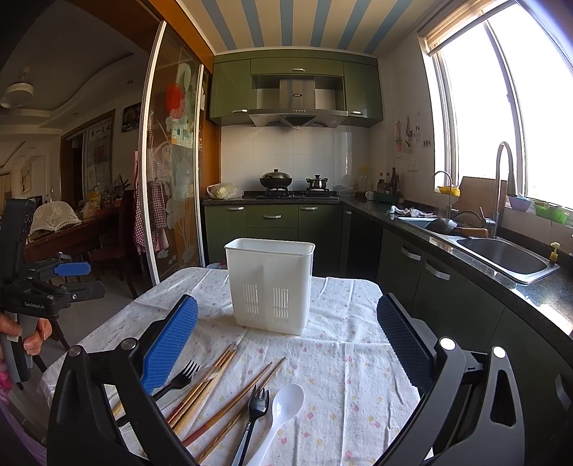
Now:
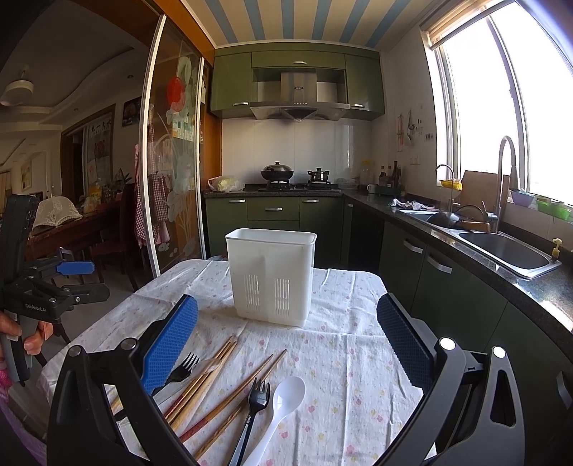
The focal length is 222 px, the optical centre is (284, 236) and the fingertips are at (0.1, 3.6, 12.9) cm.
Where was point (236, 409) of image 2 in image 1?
[236, 416]
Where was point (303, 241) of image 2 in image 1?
[301, 251]
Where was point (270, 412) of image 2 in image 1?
[269, 419]
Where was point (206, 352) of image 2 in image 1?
[206, 360]
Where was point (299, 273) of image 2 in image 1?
[298, 282]
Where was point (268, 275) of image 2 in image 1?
[267, 285]
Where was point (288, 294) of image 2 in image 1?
[286, 303]
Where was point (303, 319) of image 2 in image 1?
[301, 327]
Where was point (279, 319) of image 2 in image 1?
[277, 328]
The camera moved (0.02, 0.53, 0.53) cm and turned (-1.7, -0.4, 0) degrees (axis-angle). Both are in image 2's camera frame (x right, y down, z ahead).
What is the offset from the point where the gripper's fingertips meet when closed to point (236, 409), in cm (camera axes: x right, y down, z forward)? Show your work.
Match in image 1: (236, 416)
Lens distortion: too large to triangulate
Depth by eye ≈ 20.3 cm
Right of the camera ≈ -5.9 cm
Down from the camera ≈ 21.0 cm
From the fingertips = (right, down, depth) − fingertips = (-5.9, 21.0, 20.3) − (0.1, 3.6, 12.9) = (-6.0, 17.4, 7.4) cm
If I closed now, would that point be between the fingertips? no
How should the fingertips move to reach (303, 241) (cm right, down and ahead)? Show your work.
Match in image 1: (301, 251)
Lens distortion: small
Without the rotation = (301, 251) rotated by (1.7, 0.4, 0) degrees = (303, 244)
Parallax in y = 244 − 241 = 3 px, too small to triangulate
Depth by eye ≈ 37.2 cm
Right of the camera = (x − centre x) × depth / focal length = (303 − 284) × 37.2 / 222 = 3.2 cm
Down from the camera = (y − centre y) × depth / focal length = (241 − 236) × 37.2 / 222 = 0.8 cm
From the fingertips = (right, down, depth) − fingertips = (3.2, 0.8, 37.2) − (0.1, 3.6, 12.9) = (3.1, -2.8, 24.3) cm
If I closed now, would that point be between the fingertips? no
